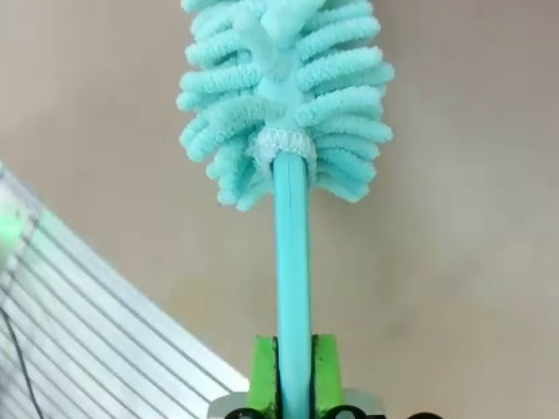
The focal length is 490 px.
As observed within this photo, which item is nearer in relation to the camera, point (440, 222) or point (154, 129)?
point (440, 222)

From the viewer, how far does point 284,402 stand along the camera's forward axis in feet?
0.385

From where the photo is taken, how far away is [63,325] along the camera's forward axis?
591 millimetres

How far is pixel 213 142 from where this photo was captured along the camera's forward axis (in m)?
0.141

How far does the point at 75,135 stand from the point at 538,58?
1.268ft

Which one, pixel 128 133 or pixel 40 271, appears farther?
pixel 40 271

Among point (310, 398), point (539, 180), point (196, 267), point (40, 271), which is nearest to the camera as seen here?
point (310, 398)

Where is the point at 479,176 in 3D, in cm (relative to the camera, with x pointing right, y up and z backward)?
(13.4, 2.3, -30.9)

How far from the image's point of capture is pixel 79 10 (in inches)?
16.24

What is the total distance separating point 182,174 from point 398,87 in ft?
0.587

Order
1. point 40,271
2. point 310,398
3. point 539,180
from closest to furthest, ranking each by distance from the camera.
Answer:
point 310,398, point 539,180, point 40,271

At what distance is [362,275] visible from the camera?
341 millimetres

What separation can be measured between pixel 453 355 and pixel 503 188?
12.1 cm

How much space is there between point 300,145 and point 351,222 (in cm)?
21.5

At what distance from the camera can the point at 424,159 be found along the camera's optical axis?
0.321 meters

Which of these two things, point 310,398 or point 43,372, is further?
point 43,372

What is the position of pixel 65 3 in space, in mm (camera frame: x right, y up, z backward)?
(-207, 204, -418)

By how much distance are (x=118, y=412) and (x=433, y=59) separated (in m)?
0.551

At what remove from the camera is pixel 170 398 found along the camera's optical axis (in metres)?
0.554

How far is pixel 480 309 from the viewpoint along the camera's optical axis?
0.314m

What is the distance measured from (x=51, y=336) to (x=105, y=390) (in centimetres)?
10.6

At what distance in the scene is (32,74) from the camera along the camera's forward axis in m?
0.437

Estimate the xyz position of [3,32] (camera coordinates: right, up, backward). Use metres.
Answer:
(-0.298, 0.196, -0.451)
